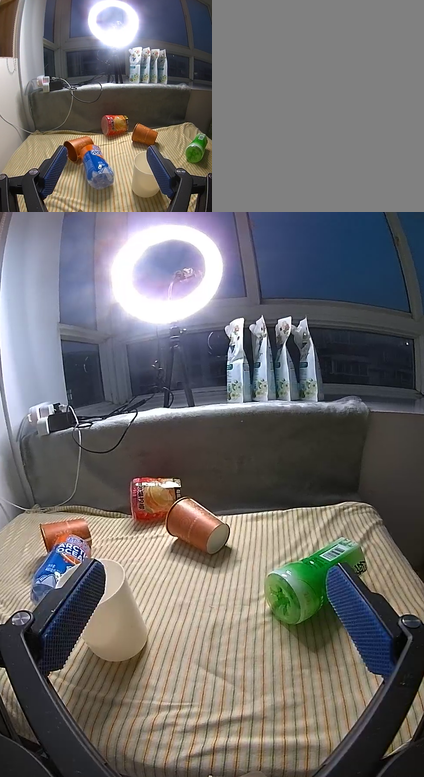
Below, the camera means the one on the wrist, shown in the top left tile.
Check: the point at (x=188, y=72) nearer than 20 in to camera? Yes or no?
no
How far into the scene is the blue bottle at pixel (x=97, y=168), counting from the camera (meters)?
approximately 0.245 m
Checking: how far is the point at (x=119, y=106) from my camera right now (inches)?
approximately 21.8 in
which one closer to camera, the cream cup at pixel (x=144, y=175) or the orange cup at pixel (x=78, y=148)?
the cream cup
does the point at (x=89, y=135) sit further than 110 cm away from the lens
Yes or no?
no
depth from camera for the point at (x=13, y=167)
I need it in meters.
approximately 0.285 m
